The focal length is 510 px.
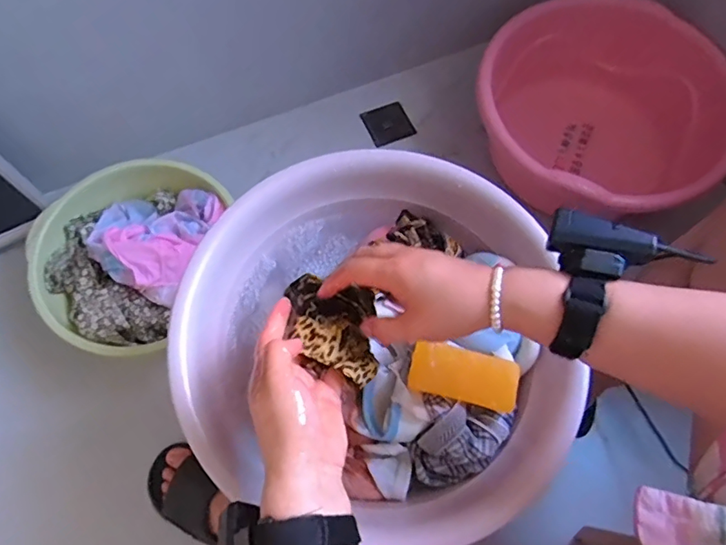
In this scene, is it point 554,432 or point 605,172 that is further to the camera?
point 605,172

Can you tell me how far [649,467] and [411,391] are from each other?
2.019 ft

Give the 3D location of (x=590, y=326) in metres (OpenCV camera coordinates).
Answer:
(0.154, 0.037, 0.351)

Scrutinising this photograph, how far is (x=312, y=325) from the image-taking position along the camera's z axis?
444 millimetres

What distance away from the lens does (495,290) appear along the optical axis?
377 millimetres

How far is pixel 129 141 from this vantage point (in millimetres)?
1055

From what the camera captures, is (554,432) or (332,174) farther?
(332,174)

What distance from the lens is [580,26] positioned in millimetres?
1082

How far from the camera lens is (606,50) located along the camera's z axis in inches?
42.66

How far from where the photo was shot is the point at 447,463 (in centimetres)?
50.0

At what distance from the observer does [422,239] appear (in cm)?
55.7

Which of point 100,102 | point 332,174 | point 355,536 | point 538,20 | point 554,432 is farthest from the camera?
point 538,20

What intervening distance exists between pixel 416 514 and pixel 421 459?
0.056 metres

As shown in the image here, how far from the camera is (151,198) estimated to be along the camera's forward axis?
0.936 meters

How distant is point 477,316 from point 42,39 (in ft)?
3.175

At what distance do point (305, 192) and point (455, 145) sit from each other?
607 mm

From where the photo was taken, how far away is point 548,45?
3.791 feet

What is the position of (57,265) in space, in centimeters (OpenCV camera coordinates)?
(-52.2, -1.1, 85.4)

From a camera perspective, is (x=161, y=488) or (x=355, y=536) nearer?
(x=355, y=536)

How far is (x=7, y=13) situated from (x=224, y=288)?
0.720 meters

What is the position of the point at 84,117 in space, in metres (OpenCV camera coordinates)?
(-0.557, -0.309, 1.003)

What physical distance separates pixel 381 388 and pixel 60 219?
2.264ft

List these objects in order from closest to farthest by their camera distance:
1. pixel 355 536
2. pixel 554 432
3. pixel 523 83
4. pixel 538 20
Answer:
1. pixel 355 536
2. pixel 554 432
3. pixel 538 20
4. pixel 523 83
